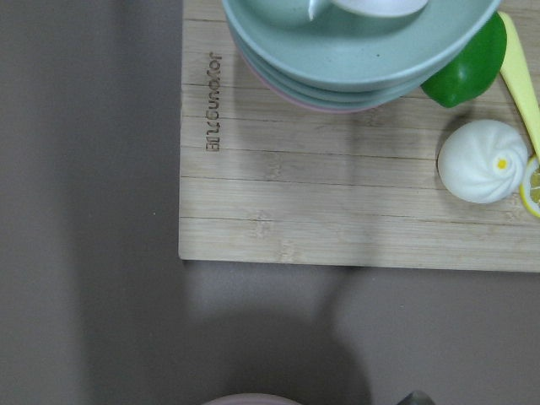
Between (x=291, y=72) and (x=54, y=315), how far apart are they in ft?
0.92

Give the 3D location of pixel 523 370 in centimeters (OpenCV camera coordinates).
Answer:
(22.1, 14.9, 34.0)

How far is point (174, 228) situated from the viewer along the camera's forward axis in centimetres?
31.4

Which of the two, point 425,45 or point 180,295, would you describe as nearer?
point 425,45

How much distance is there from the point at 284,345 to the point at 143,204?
16.6cm

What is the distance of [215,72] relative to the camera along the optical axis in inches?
11.17

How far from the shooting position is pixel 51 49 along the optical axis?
0.29m

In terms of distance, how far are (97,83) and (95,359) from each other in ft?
0.74

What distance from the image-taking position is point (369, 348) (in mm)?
333

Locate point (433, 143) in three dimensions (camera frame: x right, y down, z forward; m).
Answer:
(0.123, -0.044, 0.296)

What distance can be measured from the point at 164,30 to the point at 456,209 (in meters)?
0.26

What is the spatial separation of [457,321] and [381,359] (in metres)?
0.07

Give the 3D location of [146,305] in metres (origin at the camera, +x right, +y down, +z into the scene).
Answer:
(-0.103, 0.086, 0.322)

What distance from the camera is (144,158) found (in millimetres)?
306

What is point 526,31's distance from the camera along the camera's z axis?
287 mm

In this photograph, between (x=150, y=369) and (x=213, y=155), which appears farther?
(x=150, y=369)

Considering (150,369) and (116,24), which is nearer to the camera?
(116,24)

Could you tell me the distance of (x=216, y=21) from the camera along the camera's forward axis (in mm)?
279

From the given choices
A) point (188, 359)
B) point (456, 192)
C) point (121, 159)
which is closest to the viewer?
point (456, 192)

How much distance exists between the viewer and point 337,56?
224 mm

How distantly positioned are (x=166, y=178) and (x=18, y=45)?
0.15 meters

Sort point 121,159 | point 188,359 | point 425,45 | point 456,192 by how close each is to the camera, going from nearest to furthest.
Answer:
point 425,45, point 456,192, point 121,159, point 188,359

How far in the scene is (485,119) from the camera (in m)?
0.29
